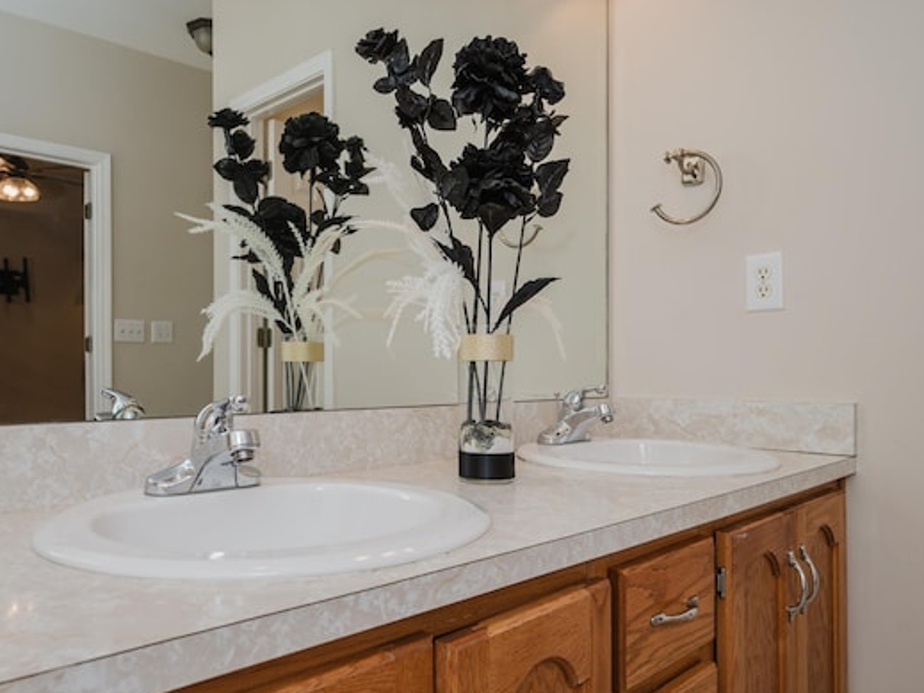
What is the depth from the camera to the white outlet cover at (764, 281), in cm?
144.7
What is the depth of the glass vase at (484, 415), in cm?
108.9
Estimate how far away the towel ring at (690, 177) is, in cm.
155.3
